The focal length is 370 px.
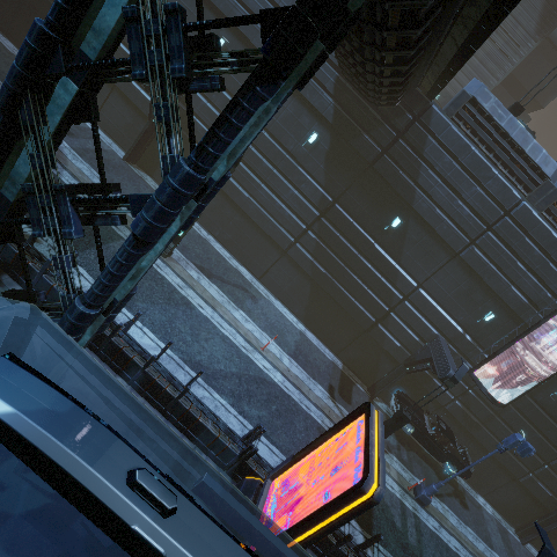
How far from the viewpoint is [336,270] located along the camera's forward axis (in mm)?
18898

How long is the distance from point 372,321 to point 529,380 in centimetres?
854

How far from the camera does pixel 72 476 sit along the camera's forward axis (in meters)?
3.09

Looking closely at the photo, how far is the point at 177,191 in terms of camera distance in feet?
17.2

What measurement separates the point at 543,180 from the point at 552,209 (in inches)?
54.6

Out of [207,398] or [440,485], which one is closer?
[207,398]

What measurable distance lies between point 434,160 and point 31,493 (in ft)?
56.7

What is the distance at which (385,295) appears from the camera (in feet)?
61.2

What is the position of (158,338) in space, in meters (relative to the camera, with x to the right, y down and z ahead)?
(-3.85, 1.95, 12.31)

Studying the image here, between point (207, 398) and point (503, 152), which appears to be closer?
point (207, 398)

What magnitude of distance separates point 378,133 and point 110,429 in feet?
54.0

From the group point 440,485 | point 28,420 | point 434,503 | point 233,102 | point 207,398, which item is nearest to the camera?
point 28,420

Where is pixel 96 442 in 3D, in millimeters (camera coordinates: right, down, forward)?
(-1556, 1422, 3325)

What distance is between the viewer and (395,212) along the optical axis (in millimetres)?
17560

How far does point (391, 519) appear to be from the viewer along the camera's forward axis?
1390 cm

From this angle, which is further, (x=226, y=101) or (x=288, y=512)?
(x=226, y=101)

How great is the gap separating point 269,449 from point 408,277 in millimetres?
10650

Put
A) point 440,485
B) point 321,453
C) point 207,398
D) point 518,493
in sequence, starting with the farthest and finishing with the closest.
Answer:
point 518,493 > point 440,485 > point 207,398 > point 321,453

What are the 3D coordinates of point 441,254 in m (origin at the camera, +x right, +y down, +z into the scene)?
(8.01, -1.18, 17.55)

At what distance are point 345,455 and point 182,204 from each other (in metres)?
13.0

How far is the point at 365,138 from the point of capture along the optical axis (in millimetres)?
16766

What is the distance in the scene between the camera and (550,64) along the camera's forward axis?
25.5m

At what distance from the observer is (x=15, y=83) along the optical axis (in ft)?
17.6
